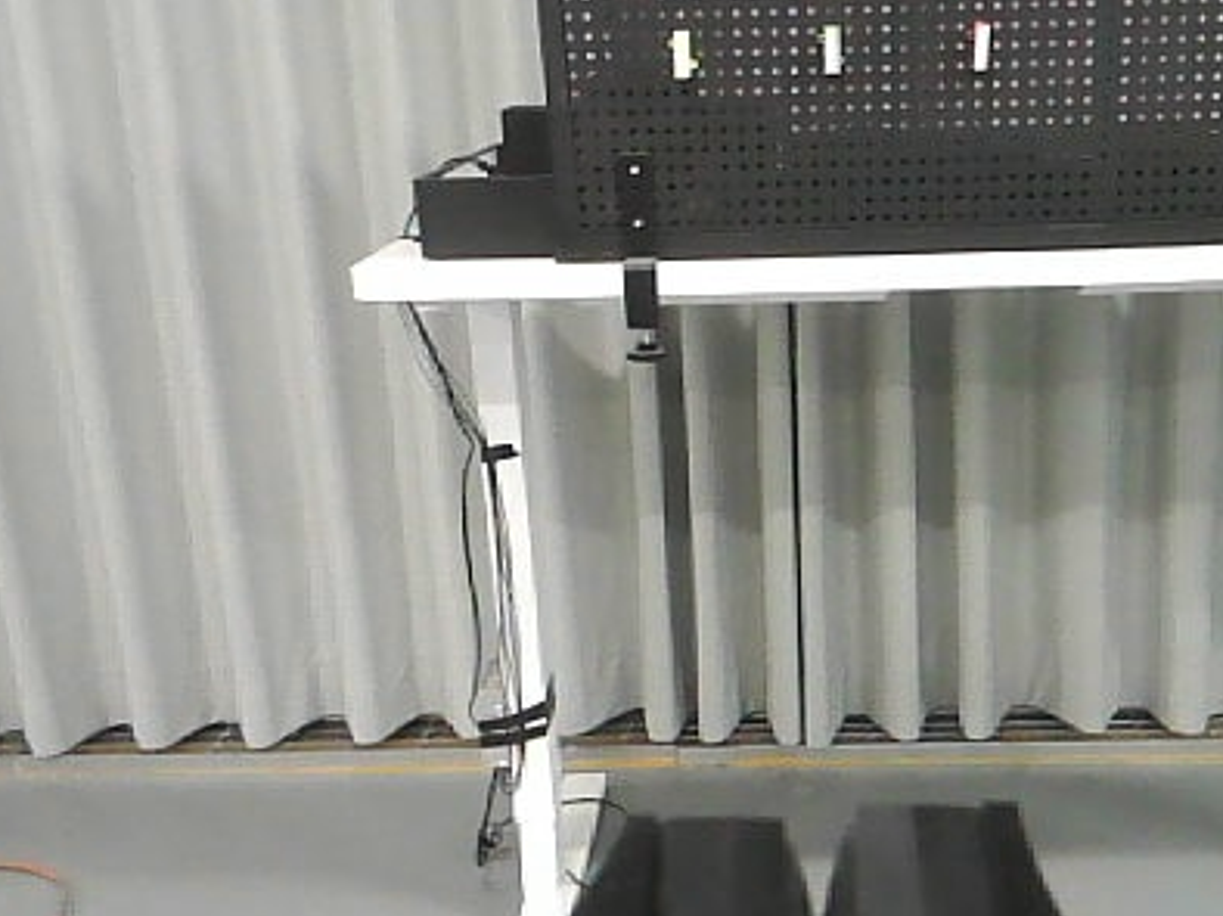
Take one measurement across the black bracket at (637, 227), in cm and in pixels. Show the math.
Actual span ≈ 18.0 cm
Edge pixels: (633, 153), (645, 361)
Span in the image = √((645 − 633)² + (361 − 153)²) = 208 px
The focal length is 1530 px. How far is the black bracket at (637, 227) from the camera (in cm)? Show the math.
Depth = focal length × actual span / span in the image = 1530 × 18.0 / 208 = 132.4 cm
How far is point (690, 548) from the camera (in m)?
2.182
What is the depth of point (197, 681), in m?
2.315
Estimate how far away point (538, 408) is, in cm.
213.3
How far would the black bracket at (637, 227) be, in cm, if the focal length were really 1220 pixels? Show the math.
Depth = focal length × actual span / span in the image = 1220 × 18.0 / 208 = 105.6 cm
